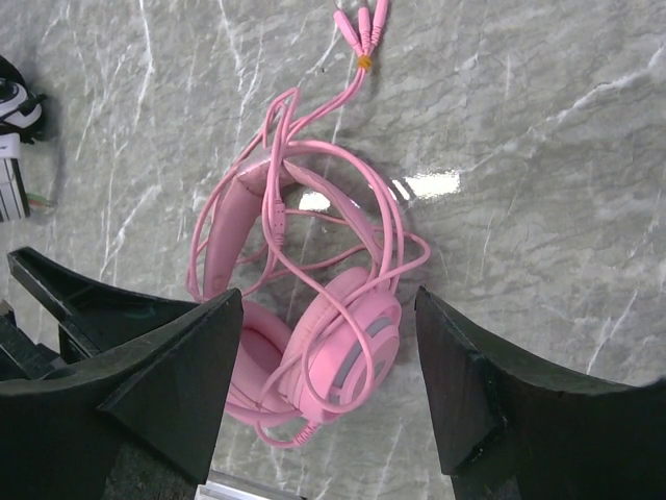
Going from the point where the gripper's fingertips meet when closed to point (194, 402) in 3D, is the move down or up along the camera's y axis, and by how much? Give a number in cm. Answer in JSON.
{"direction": "down", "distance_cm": 2.0}

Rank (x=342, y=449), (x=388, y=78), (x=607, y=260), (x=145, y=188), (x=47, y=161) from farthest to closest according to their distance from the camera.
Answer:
(x=47, y=161), (x=145, y=188), (x=342, y=449), (x=388, y=78), (x=607, y=260)

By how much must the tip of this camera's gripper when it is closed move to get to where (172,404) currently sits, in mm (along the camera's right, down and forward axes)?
(-32, 16, -60)

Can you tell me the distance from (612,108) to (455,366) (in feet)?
0.766

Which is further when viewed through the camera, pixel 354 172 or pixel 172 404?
pixel 354 172

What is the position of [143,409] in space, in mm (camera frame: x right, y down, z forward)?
(-37, 31, 77)

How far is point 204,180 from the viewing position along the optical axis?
1.361ft

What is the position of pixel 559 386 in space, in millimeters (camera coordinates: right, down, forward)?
(34, 22, 63)

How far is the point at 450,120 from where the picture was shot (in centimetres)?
29.4

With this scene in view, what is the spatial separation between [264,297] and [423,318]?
10.62 inches

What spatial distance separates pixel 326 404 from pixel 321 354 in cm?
2.9

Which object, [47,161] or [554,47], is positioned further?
[47,161]

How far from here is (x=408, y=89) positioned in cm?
30.7

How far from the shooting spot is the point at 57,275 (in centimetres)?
21.8

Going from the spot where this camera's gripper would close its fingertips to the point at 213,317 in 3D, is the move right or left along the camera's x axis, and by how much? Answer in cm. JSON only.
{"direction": "left", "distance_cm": 3.1}

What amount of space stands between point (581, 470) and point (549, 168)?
0.251 metres

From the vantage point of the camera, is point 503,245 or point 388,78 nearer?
point 503,245

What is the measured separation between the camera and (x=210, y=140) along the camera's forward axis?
1.335 feet

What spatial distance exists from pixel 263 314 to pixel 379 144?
16.7cm

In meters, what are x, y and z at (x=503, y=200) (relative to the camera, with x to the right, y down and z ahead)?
(0.111, -0.032, 0.280)

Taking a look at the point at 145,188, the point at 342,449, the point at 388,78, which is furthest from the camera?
the point at 145,188

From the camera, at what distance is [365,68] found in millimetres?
314

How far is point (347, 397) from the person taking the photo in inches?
9.69

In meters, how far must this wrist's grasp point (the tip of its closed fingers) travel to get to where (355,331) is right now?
0.098

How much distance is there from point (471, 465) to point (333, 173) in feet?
0.923

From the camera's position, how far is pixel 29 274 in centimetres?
20.9

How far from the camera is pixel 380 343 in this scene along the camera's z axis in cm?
25.4
